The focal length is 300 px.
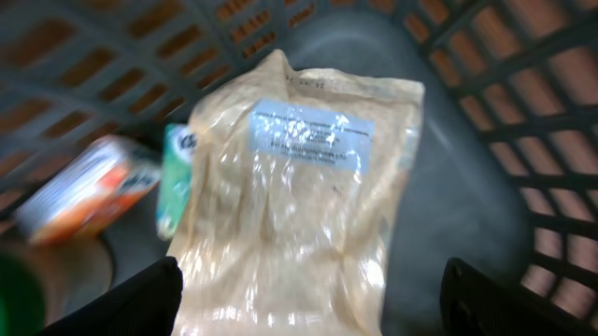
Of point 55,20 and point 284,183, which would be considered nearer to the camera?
point 55,20

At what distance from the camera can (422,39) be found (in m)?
0.19

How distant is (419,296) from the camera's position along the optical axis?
0.22 meters

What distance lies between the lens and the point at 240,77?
19.4 cm

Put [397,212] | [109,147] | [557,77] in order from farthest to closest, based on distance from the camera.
[397,212] > [109,147] > [557,77]

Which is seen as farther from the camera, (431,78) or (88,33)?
(431,78)

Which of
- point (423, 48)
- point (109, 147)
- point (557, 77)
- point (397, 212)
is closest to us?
point (557, 77)

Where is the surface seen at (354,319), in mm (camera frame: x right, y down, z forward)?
(34, 95, 190)

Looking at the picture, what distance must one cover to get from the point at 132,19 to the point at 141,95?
5.4 centimetres

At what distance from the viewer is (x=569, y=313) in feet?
0.56

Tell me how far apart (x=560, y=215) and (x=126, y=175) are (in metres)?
0.26

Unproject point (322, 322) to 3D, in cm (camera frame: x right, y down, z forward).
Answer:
(1.4, 9.6, 18.8)

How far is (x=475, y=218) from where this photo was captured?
0.21m

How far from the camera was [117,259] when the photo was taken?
0.22m

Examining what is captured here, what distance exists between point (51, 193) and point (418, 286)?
0.787ft

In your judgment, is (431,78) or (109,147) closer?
(109,147)

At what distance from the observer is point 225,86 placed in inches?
7.63

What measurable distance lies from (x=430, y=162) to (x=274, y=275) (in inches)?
5.19

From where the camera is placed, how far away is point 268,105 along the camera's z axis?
17.7 centimetres

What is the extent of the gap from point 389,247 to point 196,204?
0.14 meters

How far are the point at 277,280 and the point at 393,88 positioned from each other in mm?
144

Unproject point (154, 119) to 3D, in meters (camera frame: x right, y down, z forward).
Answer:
(-0.094, -0.032, 0.196)

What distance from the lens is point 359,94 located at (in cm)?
19.6
